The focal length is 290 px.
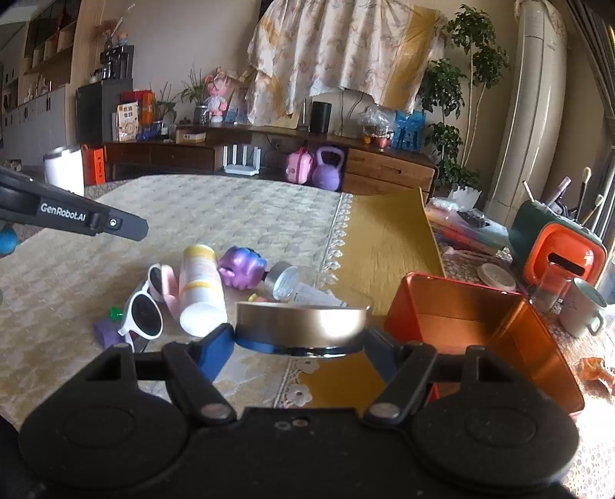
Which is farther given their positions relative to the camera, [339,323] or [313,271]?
[313,271]

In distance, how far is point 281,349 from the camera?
0.114 metres

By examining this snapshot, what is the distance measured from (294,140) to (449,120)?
3.420 feet

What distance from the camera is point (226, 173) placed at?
1777mm

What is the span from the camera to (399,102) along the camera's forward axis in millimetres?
1453

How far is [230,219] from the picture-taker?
479 mm

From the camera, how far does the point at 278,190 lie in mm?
629

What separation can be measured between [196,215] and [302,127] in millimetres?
1548

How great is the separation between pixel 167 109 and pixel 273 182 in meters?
1.953

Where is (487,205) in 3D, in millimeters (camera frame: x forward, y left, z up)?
(1441, -1124, 339)

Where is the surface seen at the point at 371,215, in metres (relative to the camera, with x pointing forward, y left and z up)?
(0.570, -0.143, 0.094)

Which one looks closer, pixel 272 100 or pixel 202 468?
pixel 202 468

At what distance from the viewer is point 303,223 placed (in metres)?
0.499

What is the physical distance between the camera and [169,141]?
1764 mm

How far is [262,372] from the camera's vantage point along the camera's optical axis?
0.232m

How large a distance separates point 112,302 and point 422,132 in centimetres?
187.0

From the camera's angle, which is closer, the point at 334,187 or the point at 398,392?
the point at 398,392
